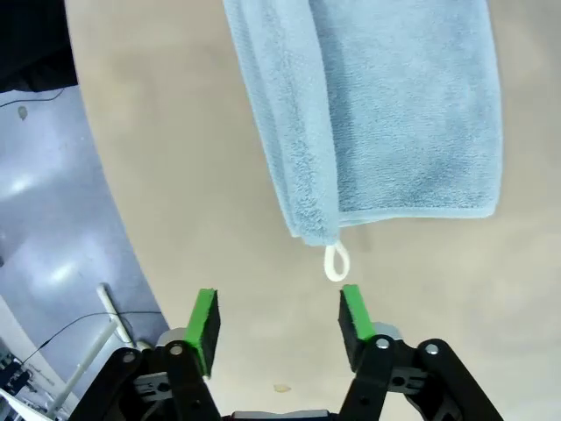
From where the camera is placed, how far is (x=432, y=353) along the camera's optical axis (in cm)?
9.4

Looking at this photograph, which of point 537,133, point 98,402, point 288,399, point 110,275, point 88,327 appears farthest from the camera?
point 88,327

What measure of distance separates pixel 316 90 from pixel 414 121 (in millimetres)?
64

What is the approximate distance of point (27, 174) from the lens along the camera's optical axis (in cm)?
136.1

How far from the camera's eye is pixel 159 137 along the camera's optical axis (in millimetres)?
213

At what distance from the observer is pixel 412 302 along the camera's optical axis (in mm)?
241

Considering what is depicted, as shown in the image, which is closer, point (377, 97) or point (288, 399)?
point (377, 97)

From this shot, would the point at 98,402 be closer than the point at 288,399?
Yes

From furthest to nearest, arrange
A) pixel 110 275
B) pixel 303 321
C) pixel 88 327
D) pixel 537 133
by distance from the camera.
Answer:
pixel 88 327 → pixel 110 275 → pixel 303 321 → pixel 537 133

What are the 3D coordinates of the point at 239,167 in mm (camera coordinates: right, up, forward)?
(-27, 34, 214)

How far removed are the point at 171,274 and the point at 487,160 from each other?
0.861 feet

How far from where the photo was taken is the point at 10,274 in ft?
6.084

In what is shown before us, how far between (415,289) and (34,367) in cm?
421.2

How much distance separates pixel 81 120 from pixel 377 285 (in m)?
1.422

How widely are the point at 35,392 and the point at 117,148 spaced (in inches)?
204.33

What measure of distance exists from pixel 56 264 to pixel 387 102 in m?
2.090

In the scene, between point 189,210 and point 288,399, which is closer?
point 189,210

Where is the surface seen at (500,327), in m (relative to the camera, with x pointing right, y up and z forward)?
(0.211, -0.105, 0.240)

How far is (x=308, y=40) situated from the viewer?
15.3 centimetres

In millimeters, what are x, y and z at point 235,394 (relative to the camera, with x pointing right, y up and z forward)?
(-53, -213, 341)

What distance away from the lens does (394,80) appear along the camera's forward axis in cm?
16.8

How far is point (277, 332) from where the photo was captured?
279 mm

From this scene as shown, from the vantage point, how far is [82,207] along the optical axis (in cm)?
138.4
